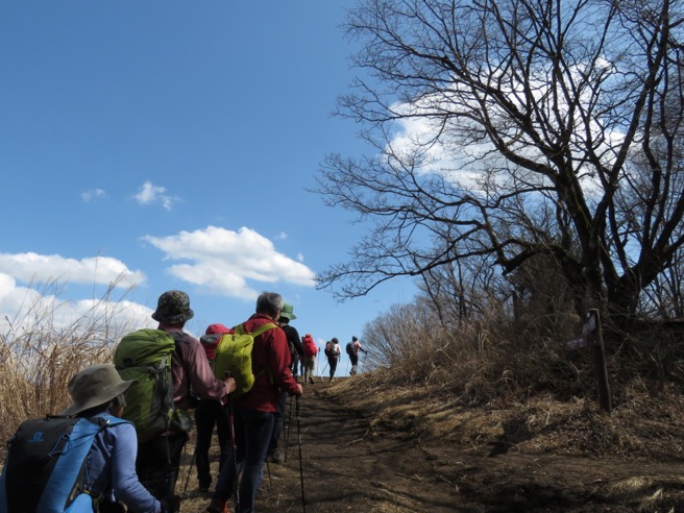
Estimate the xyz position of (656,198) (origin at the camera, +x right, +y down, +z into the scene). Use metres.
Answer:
(5.69, -1.05, 10.10)

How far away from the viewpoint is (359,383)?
15.4 m

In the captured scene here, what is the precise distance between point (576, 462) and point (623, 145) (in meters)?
6.17

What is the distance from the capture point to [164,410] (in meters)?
3.33

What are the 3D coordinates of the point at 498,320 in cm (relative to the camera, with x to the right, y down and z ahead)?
(308, 126, 1103)

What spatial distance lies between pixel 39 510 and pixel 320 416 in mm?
8943

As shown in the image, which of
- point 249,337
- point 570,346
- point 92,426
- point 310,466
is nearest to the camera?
point 92,426

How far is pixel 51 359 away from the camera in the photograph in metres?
5.75

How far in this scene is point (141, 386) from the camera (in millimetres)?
3284

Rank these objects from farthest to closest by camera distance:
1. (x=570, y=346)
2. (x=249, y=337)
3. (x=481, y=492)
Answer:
1. (x=570, y=346)
2. (x=481, y=492)
3. (x=249, y=337)

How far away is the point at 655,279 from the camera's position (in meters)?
10.1

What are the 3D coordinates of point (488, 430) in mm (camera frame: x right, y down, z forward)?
(2032, 2408, 7815)

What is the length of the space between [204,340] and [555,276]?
7.55 m

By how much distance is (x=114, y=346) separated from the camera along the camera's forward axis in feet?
20.7

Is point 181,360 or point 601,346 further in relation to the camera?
point 601,346

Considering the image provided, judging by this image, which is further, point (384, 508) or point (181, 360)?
point (384, 508)

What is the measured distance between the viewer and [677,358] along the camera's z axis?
8.96 meters

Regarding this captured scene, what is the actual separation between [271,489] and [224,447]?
83 cm

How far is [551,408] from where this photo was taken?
799cm

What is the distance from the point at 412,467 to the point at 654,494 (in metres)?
2.69

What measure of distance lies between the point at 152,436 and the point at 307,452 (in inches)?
180

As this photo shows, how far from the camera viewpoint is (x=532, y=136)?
10631 millimetres

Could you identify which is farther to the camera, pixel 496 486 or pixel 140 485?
pixel 496 486
